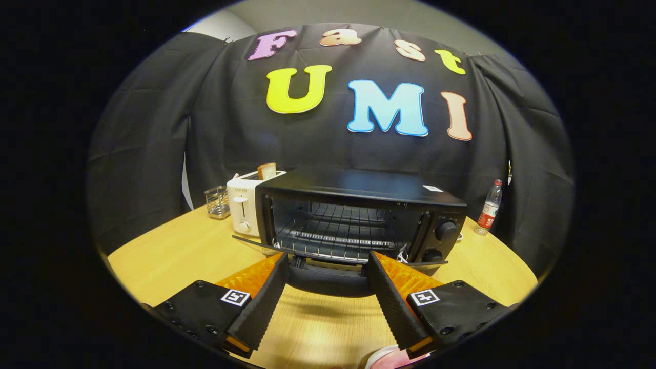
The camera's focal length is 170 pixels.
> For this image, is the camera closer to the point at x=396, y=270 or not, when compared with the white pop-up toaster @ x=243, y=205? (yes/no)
Yes.
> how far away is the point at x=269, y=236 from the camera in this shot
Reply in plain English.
The estimated depth of the point at x=269, y=236 from the camera is 247 mm.
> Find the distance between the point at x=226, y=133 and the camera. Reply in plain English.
The image puts the point at x=226, y=133 at a depth of 675 mm.
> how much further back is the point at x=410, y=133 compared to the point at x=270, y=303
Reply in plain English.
With the point at x=270, y=303 set to zero depth, the point at x=410, y=133 sits at 544 mm.
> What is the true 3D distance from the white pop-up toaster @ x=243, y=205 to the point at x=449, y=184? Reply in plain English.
The point at x=449, y=184 lies at a distance from the white pop-up toaster @ x=243, y=205 of about 825 mm.
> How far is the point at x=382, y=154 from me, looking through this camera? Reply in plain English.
The point at x=382, y=154 sits 655 mm from the camera.
